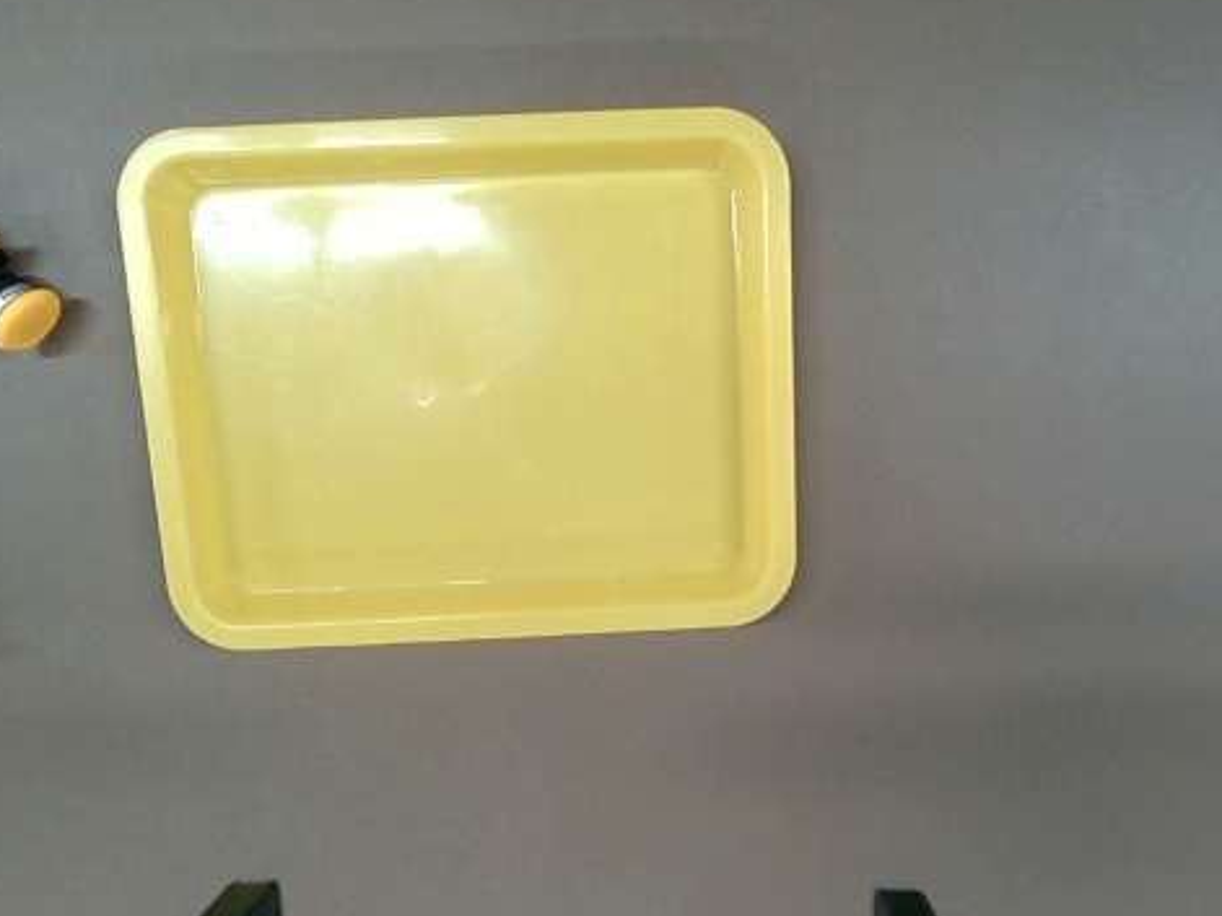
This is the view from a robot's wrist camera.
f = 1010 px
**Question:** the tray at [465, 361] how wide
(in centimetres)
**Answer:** Around 33.1 cm across.

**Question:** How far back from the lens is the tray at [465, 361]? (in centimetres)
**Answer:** I'd say 53.9 cm.

